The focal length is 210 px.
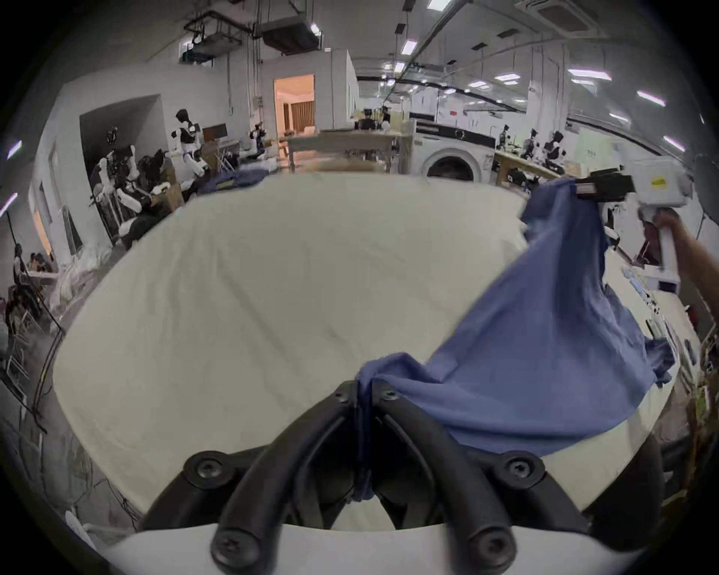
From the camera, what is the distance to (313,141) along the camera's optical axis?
3.573 ft

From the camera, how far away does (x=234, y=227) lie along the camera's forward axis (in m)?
0.456

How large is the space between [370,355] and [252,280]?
21.6 centimetres

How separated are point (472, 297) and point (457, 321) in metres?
0.060

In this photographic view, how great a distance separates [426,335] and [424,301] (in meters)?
0.059

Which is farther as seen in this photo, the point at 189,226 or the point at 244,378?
the point at 189,226

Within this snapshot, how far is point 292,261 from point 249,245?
12.2 cm

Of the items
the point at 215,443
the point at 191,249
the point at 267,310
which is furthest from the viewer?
the point at 191,249

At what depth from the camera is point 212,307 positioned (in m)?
0.262

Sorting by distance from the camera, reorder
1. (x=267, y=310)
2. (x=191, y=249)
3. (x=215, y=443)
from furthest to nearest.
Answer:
(x=191, y=249)
(x=267, y=310)
(x=215, y=443)

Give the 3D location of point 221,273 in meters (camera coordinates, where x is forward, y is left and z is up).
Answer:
(0.320, 0.240, 0.026)

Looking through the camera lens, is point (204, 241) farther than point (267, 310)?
Yes

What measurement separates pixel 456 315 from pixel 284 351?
0.223 m

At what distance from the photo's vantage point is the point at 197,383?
0.583ft

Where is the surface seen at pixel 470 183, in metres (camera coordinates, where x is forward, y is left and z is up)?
(0.881, -0.547, 0.518)

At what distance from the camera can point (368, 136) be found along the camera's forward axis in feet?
3.918

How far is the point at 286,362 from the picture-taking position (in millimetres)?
213

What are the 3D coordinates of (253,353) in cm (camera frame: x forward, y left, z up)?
(21.7, 12.2, -7.4)

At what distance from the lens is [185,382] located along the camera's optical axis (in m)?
0.175

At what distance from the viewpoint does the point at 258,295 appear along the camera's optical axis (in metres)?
0.285

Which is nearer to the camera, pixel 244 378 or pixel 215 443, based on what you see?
pixel 215 443

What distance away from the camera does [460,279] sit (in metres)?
0.325

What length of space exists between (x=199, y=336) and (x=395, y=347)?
0.251 m
